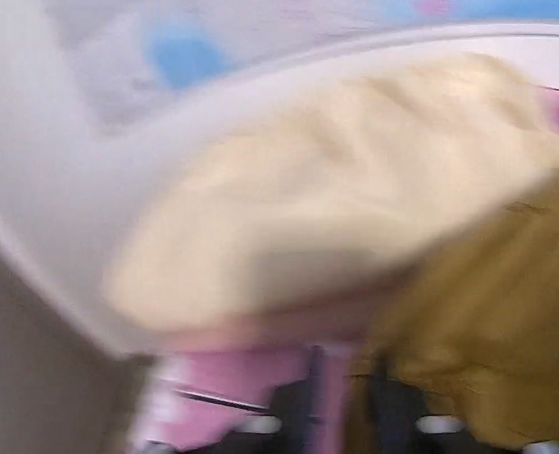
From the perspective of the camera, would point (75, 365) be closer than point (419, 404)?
No

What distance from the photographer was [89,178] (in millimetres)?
558

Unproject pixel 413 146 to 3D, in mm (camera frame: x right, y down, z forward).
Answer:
(87, -55, 218)

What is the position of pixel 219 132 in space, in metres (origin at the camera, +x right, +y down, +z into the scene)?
(-0.079, -0.122, 0.439)

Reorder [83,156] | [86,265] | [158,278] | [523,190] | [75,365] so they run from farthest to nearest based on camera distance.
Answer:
[75,365] > [86,265] > [83,156] > [158,278] > [523,190]

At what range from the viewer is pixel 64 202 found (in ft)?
2.050

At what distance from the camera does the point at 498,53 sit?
275 mm

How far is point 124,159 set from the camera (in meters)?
0.509

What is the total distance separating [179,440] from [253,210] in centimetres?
19.5

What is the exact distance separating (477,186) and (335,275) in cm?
10.1

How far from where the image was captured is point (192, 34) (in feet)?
1.146

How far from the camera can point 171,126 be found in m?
0.449

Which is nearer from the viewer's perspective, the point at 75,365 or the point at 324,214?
the point at 324,214

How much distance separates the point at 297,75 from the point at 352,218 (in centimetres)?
22.1

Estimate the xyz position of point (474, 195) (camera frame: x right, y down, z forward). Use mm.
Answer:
(110, -21, 179)

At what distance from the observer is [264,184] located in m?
0.276

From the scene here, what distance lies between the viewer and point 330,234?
0.214 m

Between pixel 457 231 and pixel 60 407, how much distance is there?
125.6 centimetres

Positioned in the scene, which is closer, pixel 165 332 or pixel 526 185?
pixel 526 185

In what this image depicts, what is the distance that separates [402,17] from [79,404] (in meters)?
1.336

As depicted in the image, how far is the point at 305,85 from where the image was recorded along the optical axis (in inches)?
14.49

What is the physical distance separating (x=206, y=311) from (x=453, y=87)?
10.25 inches

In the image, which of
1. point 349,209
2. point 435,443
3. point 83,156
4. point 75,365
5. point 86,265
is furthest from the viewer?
point 75,365
